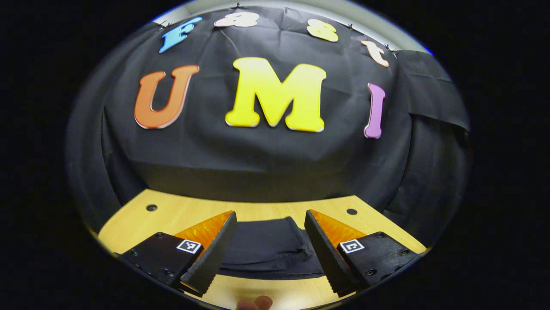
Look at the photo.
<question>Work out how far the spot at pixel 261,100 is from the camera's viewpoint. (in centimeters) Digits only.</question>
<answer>43.1</answer>
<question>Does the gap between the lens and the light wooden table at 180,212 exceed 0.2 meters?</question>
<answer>yes</answer>
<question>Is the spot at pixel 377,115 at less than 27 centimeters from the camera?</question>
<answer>no</answer>
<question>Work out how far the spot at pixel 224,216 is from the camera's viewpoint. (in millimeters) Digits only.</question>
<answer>121</answer>
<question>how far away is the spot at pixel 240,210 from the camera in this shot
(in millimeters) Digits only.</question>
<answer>491</answer>
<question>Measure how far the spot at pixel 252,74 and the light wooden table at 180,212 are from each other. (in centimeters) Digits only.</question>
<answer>63.7</answer>
